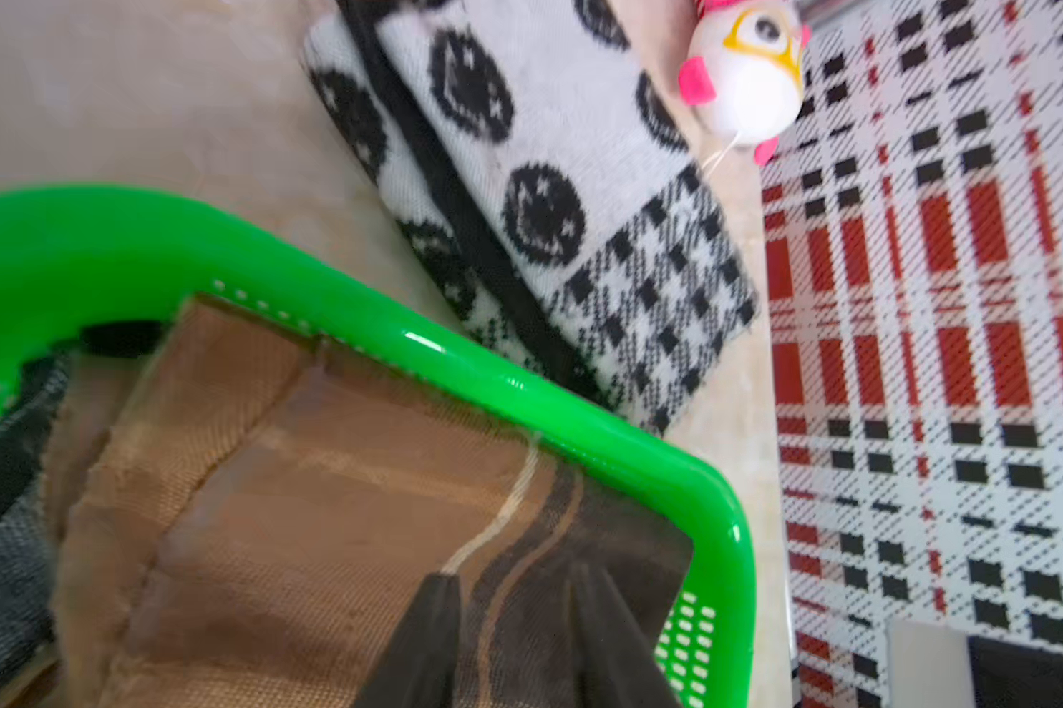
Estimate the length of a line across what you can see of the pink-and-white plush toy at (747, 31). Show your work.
True span ≈ 9.6 cm
Opposite edges: (696, 25), (808, 40)
Apparent span = sqrt((808 - 696)^2 + (40 - 25)^2) = 113 px
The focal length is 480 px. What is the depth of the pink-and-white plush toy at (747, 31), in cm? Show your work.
Depth = focal length * true span / apparent span = 480 * 9.6 / 113 = 40.8 cm
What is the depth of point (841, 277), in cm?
51.8
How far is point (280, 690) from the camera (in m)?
0.168
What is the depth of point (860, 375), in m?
0.496
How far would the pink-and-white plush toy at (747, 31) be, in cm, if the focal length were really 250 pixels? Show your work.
Depth = focal length * true span / apparent span = 250 * 9.6 / 113 = 21.2 cm
